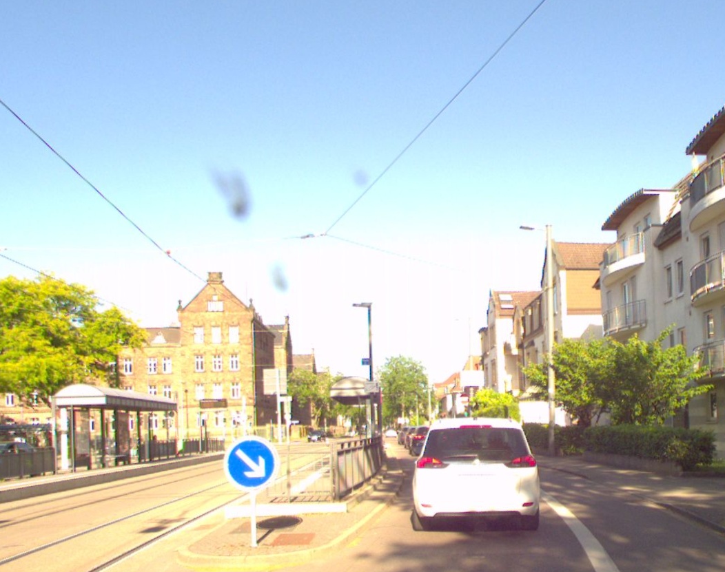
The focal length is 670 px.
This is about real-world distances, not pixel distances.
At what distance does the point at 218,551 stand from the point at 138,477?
19.4 meters

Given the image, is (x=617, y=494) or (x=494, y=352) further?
(x=494, y=352)

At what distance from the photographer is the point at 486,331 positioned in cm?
6545

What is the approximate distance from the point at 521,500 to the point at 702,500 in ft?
14.8

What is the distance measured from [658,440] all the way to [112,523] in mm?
12985

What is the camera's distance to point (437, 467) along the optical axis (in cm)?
854

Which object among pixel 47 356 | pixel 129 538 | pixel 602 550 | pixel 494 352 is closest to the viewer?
pixel 602 550

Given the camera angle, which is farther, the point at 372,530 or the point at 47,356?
the point at 47,356

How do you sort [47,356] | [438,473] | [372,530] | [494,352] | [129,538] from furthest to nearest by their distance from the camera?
[494,352]
[47,356]
[129,538]
[372,530]
[438,473]

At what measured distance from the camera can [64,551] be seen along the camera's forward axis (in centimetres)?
920

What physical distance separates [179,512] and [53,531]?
94.2 inches

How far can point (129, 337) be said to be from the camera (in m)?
53.4

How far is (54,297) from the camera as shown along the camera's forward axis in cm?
5141

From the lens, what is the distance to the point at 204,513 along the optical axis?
42.1 ft

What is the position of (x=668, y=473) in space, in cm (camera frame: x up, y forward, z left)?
(-469, 1580, -792)

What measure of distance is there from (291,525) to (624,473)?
36.8 ft

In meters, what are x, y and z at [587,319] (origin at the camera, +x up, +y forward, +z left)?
(-2.10, 42.28, -14.75)

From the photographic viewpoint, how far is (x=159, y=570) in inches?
289

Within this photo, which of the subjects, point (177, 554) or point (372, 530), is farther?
point (372, 530)

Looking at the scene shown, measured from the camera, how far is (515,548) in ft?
25.1

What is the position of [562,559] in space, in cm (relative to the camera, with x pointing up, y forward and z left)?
(-301, 690, -226)

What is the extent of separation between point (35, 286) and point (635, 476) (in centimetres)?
4320

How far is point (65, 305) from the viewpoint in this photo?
180ft
